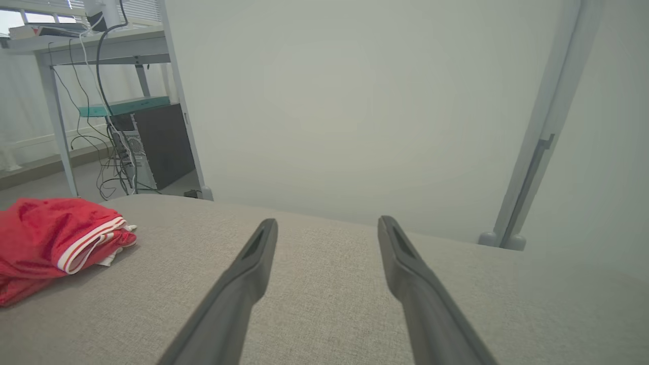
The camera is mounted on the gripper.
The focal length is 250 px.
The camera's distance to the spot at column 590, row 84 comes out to 18.6 inches.
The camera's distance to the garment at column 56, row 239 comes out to 11.6 inches.
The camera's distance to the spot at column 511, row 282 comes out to 12.4 inches.
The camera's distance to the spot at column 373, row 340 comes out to 9.4 inches.
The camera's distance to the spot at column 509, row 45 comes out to 19.2 inches.
